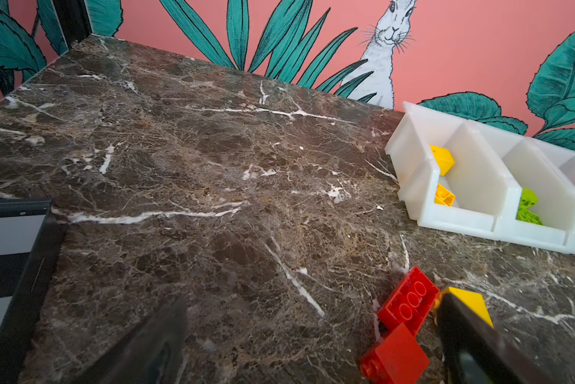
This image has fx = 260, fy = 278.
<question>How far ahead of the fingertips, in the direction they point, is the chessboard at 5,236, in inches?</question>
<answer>2.9</answer>
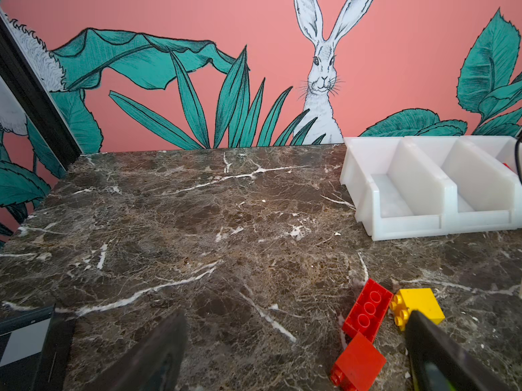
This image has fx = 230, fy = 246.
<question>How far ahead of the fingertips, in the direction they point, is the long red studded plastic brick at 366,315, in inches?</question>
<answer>3.9</answer>
